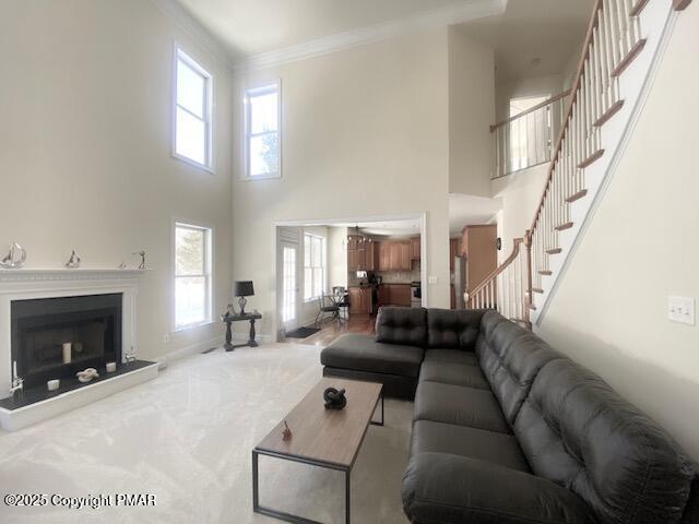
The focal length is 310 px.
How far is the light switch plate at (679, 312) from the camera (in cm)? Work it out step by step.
Edges: (681, 296), (681, 323)
Real span ≈ 13.2 cm
Span in pixels = 323 - 296 = 27 px
Depth = focal length × real span / span in pixels = 310 × 13.2 / 27 = 151.6 cm
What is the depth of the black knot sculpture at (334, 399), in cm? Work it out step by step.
Edges: (323, 398), (346, 398)
Real span ≈ 16.0 cm
Span in pixels = 346 - 323 = 23 px
Depth = focal length × real span / span in pixels = 310 × 16.0 / 23 = 215.7 cm
